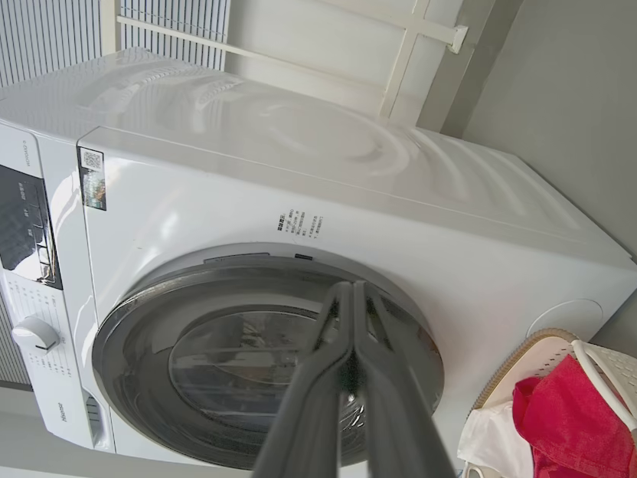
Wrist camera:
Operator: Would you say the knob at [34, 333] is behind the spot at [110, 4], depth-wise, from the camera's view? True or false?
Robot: false
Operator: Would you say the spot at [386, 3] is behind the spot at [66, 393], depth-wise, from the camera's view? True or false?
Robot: true
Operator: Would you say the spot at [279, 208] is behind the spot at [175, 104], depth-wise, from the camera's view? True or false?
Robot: false
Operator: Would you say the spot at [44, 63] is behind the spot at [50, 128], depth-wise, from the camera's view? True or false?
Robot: true
